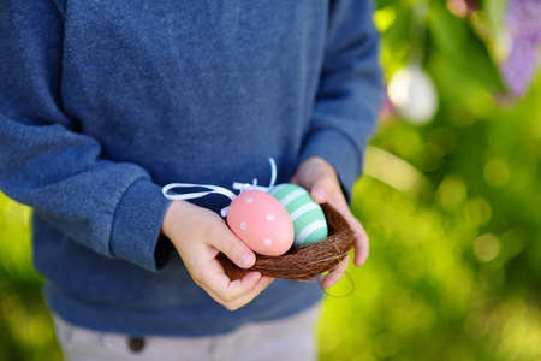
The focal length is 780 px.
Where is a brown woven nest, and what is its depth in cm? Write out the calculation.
Location: (311, 253)
Opposite edges: (265, 274), (351, 230)
Size in the image = √((351 − 265)² + (274 − 230)²) = 97 px
True size ≈ 7.5 cm
Depth = focal length × true size / size in the image = 780 × 7.5 / 97 = 60.3 cm
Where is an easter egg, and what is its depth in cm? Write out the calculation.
Location: (261, 223)
Opposite edges: (236, 197), (287, 249)
Size in the image = √((287 − 236)² + (249 − 197)²) = 73 px
True size ≈ 5.9 cm
Depth = focal length × true size / size in the image = 780 × 5.9 / 73 = 63.0 cm
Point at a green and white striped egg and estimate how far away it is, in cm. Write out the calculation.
Location: (302, 213)
Opposite edges: (283, 184), (319, 240)
Size in the image = √((319 − 283)² + (240 − 184)²) = 67 px
True size ≈ 5.6 cm
Depth = focal length × true size / size in the image = 780 × 5.6 / 67 = 65.2 cm
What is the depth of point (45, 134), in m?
0.647
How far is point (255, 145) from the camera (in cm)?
72.5
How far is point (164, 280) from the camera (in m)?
0.719
